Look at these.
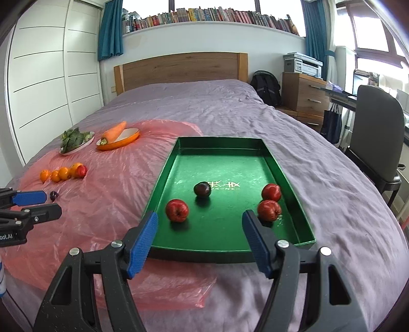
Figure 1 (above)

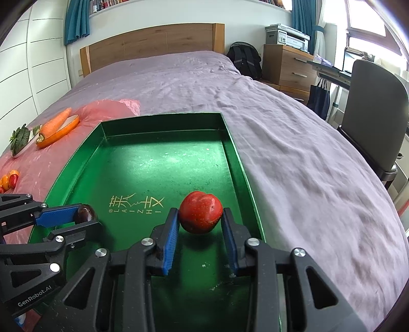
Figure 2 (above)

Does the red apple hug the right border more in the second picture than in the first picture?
no
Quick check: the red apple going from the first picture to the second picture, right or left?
left
